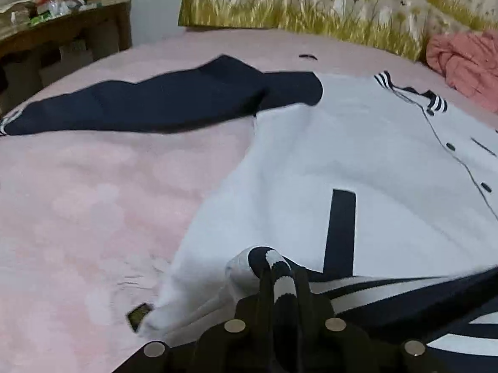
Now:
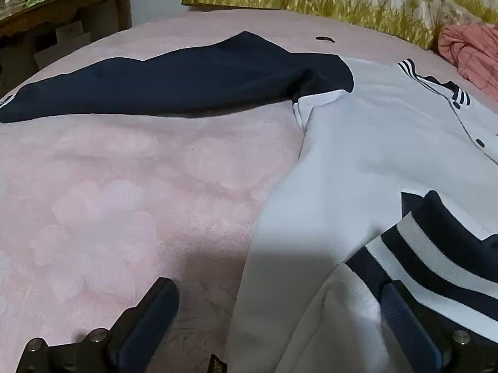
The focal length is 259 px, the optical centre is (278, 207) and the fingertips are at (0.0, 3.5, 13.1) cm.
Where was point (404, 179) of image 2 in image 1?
[341, 178]
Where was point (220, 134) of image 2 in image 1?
[189, 146]
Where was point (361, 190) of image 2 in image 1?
[298, 191]
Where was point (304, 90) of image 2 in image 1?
[261, 105]
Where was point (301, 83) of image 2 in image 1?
[261, 99]
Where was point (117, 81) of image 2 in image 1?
[112, 102]
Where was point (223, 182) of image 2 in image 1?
[182, 184]
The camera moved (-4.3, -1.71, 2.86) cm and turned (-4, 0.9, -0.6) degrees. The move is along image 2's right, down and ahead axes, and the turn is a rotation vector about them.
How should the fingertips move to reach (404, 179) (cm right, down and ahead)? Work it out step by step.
Same point in image 1: (341, 178)
Lens distortion: too large to triangulate
Depth ≈ 17.0 cm
Right of the camera ≈ 9.0 cm
Down from the camera ≈ -2.0 cm
Offset = (right, down, depth) - fingertips = (9.0, -2.0, 17.0) - (0.0, 3.5, 13.1) = (9.0, -5.5, 3.9) cm
Between the fingers? no
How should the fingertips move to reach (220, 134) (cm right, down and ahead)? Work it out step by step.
Same point in image 1: (189, 146)
Lens distortion: too large to triangulate
Depth ≈ 18.5 cm
Right of the camera ≈ -4.3 cm
Down from the camera ≈ -5.5 cm
Offset = (right, down, depth) - fingertips = (-4.3, -5.5, 18.5) - (0.0, 3.5, 13.1) = (-4.3, -9.0, 5.4) cm
Between the fingers? no
